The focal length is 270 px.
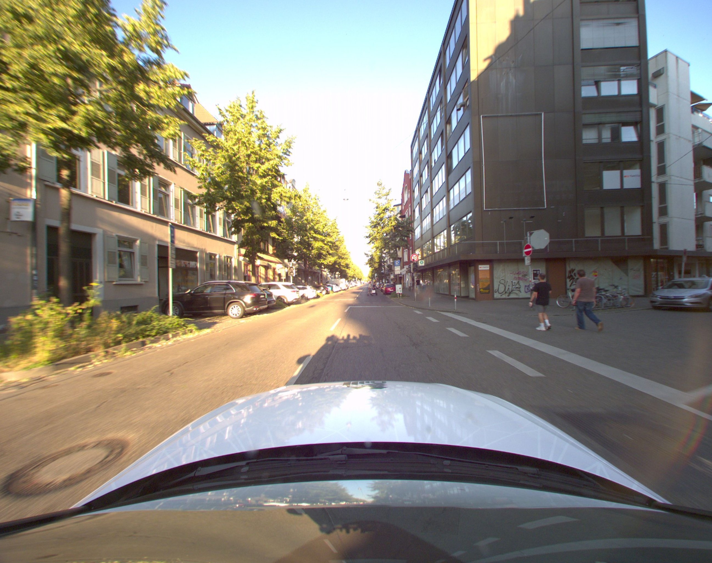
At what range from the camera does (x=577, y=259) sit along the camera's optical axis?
17.8 metres

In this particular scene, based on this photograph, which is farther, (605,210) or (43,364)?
(605,210)

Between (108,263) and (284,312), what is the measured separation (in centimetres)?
856

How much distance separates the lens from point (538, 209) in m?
17.8

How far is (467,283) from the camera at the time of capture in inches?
823

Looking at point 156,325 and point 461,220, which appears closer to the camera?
point 156,325

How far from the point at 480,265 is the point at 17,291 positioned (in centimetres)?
2207

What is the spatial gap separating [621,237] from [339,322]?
63.8 feet

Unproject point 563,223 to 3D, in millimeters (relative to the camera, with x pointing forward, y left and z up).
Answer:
(17744, -13486, 3709)

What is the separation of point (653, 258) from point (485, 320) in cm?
1844

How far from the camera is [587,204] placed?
57.9 ft

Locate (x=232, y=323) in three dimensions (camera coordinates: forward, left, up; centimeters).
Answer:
(1099, 529, -177)

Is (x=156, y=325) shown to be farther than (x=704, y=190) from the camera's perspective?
No

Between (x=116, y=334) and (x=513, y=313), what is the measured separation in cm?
1436

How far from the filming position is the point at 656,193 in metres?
20.5

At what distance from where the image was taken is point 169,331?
805cm

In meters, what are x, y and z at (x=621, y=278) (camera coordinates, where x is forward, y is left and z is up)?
(17.72, -17.35, 0.08)

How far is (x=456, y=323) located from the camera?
9394mm

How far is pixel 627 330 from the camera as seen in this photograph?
7655mm

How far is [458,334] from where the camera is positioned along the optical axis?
24.2 feet

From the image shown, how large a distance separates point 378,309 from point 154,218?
14.2 m

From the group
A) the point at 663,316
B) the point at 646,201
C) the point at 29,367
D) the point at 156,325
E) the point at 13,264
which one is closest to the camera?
the point at 29,367

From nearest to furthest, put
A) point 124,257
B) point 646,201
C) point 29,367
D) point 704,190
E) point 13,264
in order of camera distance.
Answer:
point 29,367 → point 13,264 → point 124,257 → point 646,201 → point 704,190
